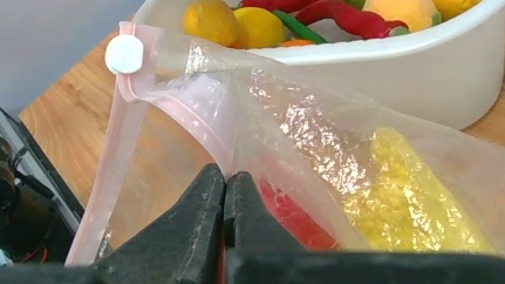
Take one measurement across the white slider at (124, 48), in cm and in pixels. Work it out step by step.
Actual size ≈ 1.6 cm
Edge pixels: (124, 34), (124, 74)
Size in pixels = 74 − 34 = 40 px
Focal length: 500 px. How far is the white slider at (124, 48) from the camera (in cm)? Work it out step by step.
Distance from the camera = focal length × actual size ÷ size in pixels = 500 × 1.6 ÷ 40 = 20.0 cm
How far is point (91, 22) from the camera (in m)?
0.826
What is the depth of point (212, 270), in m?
0.091
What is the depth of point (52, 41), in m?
0.799
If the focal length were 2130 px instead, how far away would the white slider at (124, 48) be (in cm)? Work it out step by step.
Distance from the camera = focal length × actual size ÷ size in pixels = 2130 × 1.6 ÷ 40 = 85.2 cm
